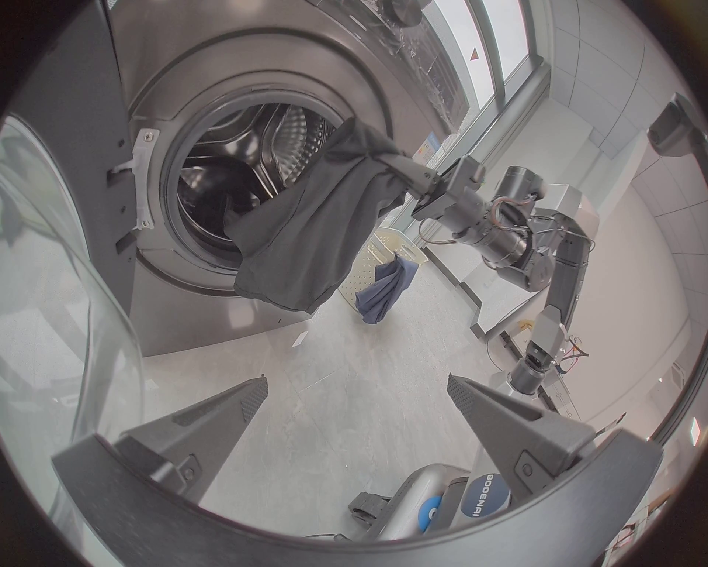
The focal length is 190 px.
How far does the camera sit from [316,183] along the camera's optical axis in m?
0.18

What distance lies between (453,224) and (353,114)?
215mm

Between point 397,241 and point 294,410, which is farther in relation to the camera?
point 397,241

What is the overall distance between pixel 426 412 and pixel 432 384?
18.0 centimetres

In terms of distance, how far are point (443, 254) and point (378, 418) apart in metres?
2.19

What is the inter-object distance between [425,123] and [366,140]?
228mm

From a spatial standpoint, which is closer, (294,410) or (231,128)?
(231,128)

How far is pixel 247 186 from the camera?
465mm

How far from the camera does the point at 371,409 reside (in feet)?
1.99

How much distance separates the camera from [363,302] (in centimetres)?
80.9

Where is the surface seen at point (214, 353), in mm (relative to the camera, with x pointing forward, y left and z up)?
(455, 396, -201)

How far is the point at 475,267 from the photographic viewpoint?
212.0 cm

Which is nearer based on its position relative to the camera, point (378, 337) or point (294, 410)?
point (294, 410)

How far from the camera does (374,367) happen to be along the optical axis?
75.1cm

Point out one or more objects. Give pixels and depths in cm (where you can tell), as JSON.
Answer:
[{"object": "open door", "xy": [45, 244]}, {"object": "blue garment", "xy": [384, 287], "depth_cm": 76.9}, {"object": "black garment", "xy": [316, 214], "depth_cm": 19.6}]

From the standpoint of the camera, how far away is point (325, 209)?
193 mm

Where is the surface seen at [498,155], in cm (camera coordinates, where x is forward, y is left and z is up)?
(154.9, -160.7, 141.0)

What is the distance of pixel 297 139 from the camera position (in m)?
0.45
